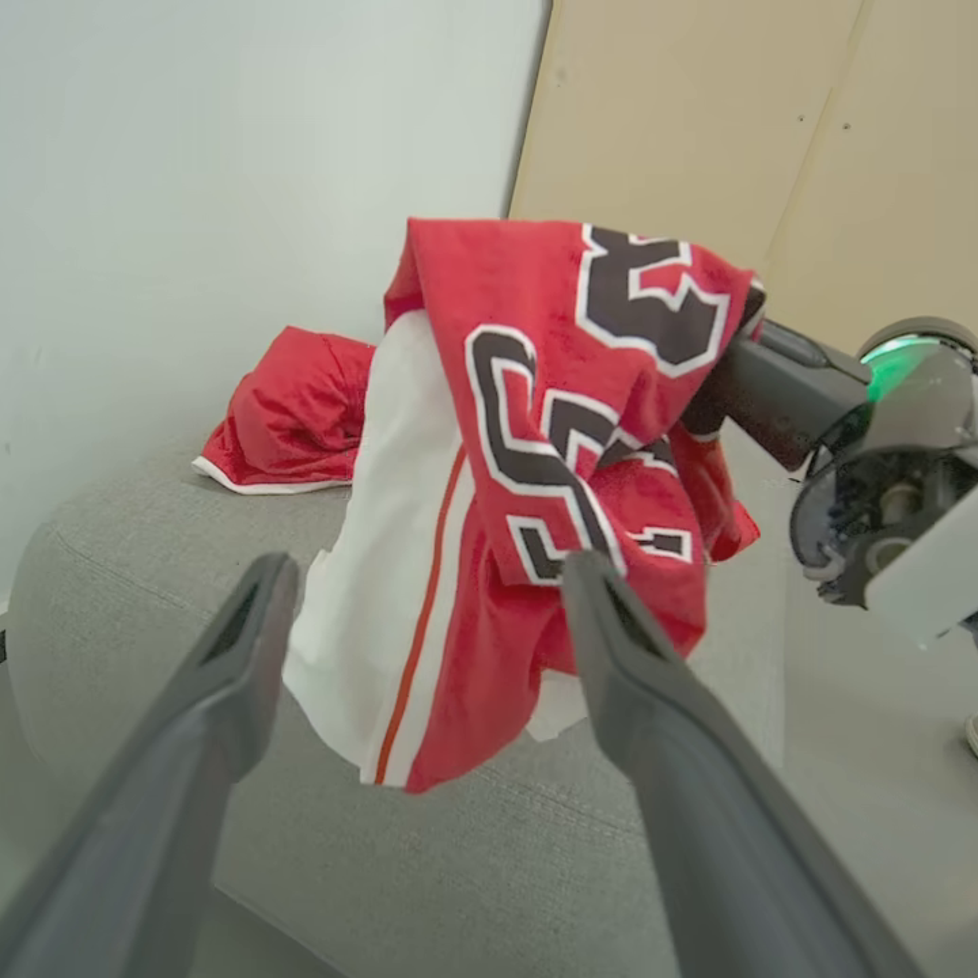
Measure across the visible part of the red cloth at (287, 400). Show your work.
Physical size ≈ 12.6 cm
Edge pixels: (268, 493), (302, 329)
Apparent size = sqrt((302 - 268)^2 + (493 - 329)^2) = 167 px
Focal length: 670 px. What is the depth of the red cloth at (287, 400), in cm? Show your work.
Distance from the camera = focal length * physical size / apparent size = 670 * 12.6 / 167 = 50.6 cm
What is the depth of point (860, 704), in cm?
89.1
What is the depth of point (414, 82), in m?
1.108
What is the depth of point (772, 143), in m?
1.334
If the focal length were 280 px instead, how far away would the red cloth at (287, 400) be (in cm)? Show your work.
Distance from the camera = focal length * physical size / apparent size = 280 * 12.6 / 167 = 21.1 cm
